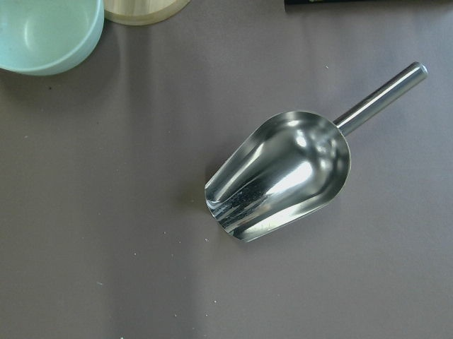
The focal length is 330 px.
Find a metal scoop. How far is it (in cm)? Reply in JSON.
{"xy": [283, 176], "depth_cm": 32.0}
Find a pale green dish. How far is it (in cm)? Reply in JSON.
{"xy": [42, 32], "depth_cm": 35.4}
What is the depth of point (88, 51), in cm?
32.4
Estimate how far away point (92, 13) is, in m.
0.345
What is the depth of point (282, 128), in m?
0.317
